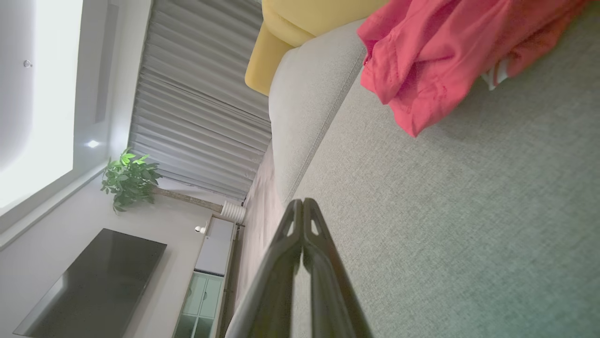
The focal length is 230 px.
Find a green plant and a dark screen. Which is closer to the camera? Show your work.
Green plant: pixel (129, 178), depth ~ 311.3 cm
Dark screen: pixel (93, 277), depth ~ 212.2 cm
Compare the depths: 212.2 < 311.3
Closer to the camera: dark screen
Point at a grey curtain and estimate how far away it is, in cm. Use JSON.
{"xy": [201, 108], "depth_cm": 353.8}
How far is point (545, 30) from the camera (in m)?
0.11
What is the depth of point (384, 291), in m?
0.17
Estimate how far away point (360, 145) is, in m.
0.26
